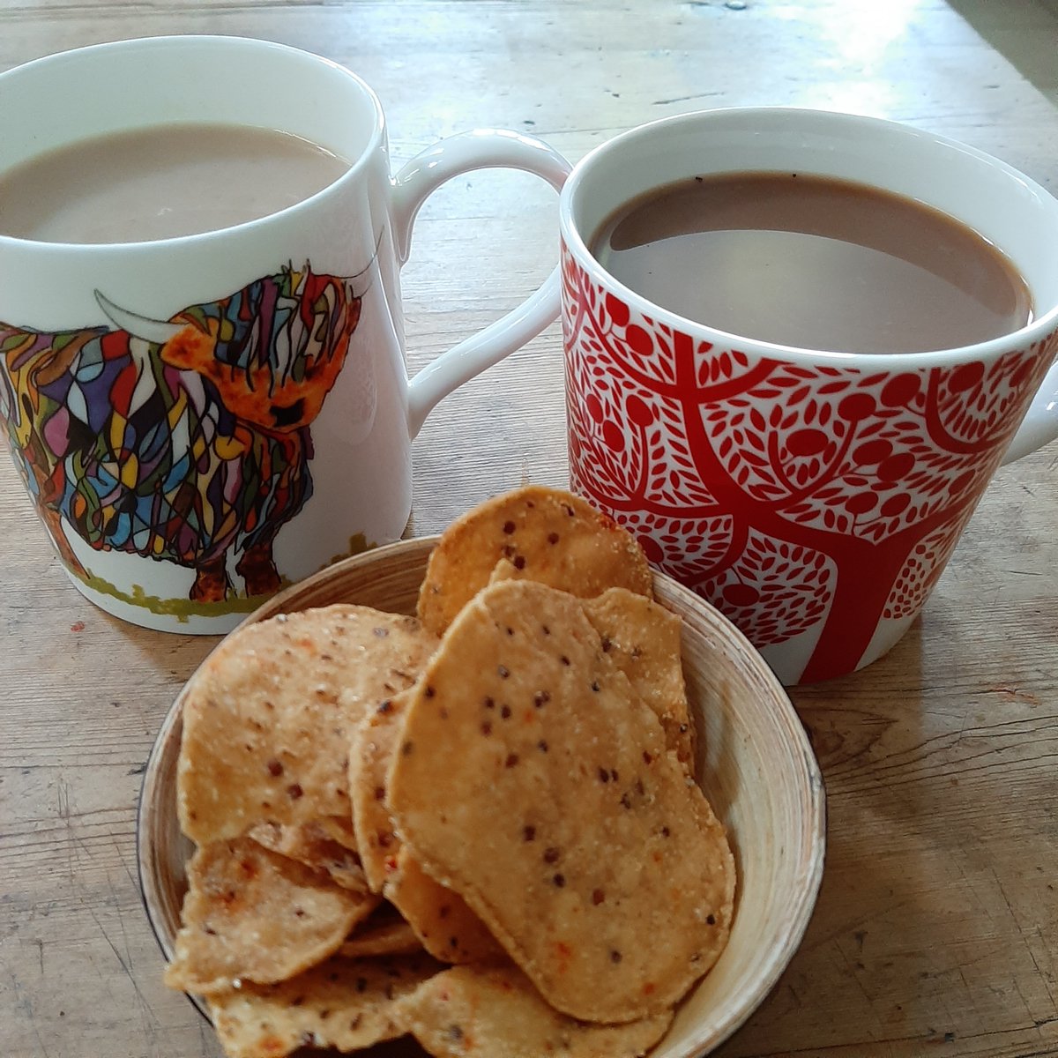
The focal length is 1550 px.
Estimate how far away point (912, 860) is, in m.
0.279
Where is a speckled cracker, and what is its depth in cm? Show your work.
Position in the image: (560, 809)
Edge pixels: (461, 613), (665, 1006)
Size in pixels = √((665 − 461)² + (1006 − 613)²) = 443 px
Real size ≈ 7.0 cm
Distance from the camera = focal length × real size / size in pixels = 1550 × 7.0 / 443 = 24.5 cm
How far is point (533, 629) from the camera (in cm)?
24.9
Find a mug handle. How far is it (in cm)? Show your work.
Position in the image: (517, 317)
Edge pixels: (413, 438), (483, 129)
Size in pixels = √((483 − 413)² + (438 − 129)²) = 317 px
Real size ≈ 6.2 cm
Distance from the camera = focal length × real size / size in pixels = 1550 × 6.2 / 317 = 30.3 cm
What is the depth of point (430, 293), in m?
0.402
